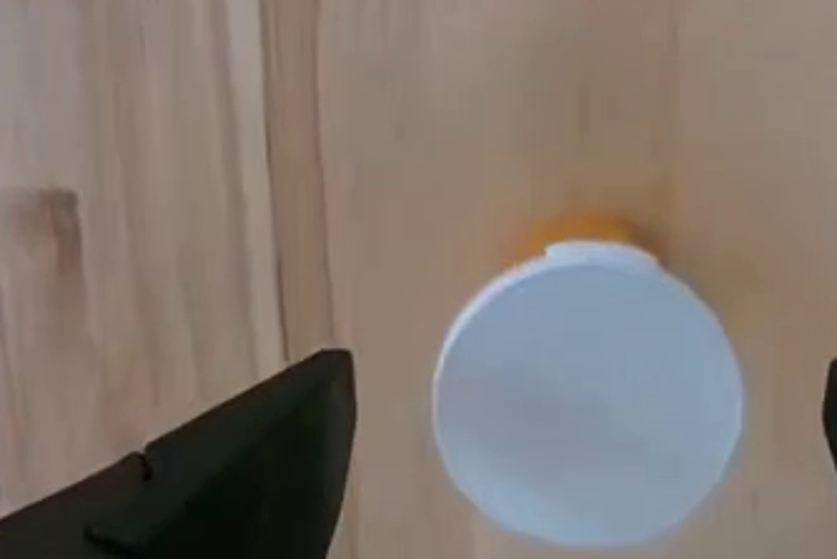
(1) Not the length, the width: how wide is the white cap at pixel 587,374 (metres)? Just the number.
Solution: 0.045
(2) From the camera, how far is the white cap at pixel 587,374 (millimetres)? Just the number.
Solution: 119
